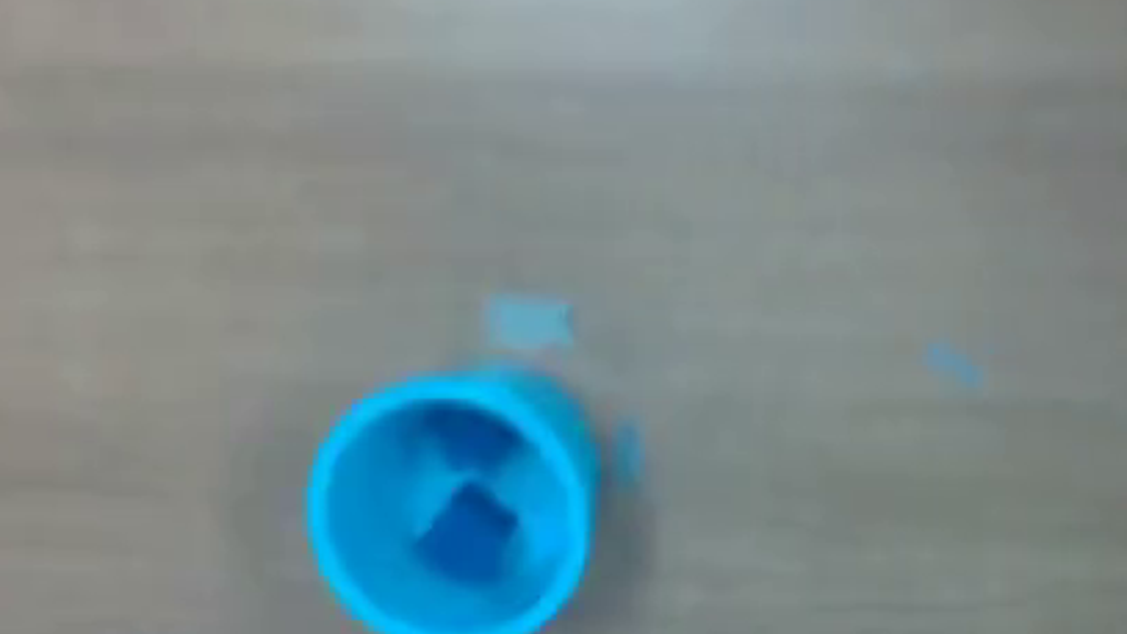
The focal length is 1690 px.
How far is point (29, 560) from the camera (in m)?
0.68
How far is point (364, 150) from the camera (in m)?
0.62
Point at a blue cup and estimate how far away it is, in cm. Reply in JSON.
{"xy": [455, 480], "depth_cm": 64.9}
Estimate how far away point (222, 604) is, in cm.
68.2
